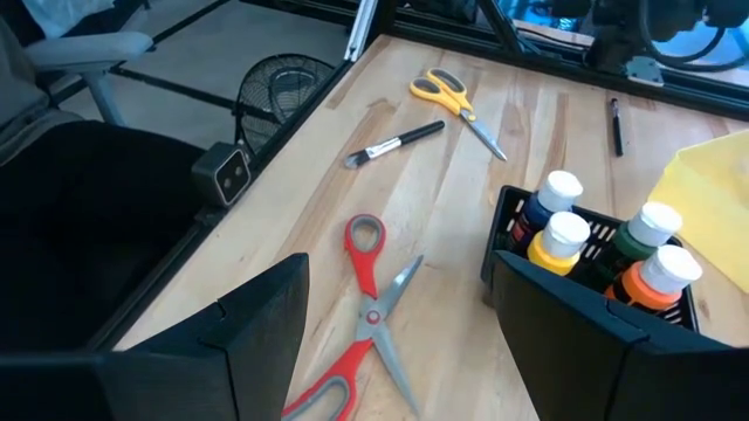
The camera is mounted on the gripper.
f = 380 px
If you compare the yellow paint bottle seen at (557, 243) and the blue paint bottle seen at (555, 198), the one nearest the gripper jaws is the yellow paint bottle.
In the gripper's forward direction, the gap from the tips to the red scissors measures fifteen centimetres.
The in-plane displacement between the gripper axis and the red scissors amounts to one centimetre left and fourteen centimetres down.
